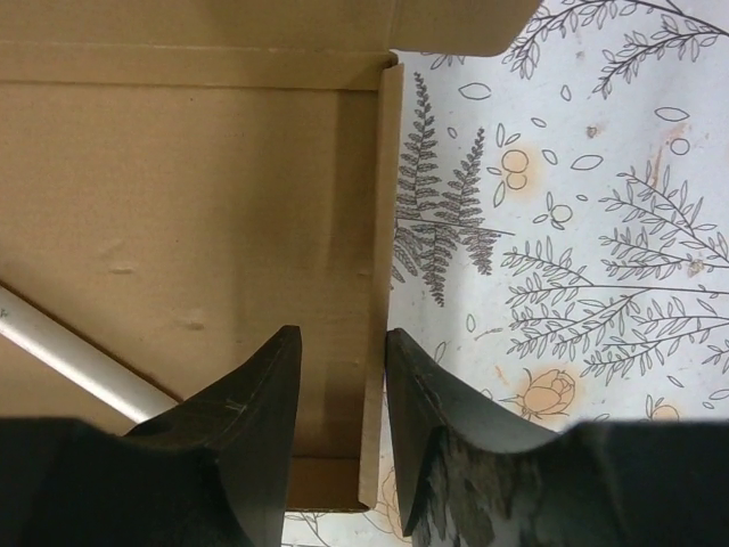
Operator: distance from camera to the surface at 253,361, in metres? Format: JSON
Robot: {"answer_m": 0.112}
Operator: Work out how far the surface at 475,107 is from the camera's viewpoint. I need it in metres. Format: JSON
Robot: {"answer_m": 0.167}
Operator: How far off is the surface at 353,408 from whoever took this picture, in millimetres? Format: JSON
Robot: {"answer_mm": 176}
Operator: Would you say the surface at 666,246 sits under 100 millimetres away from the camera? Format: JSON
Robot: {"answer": false}
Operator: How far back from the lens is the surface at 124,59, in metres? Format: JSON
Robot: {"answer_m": 0.140}
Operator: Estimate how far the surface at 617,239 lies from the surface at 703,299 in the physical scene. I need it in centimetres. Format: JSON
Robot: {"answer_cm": 3.8}
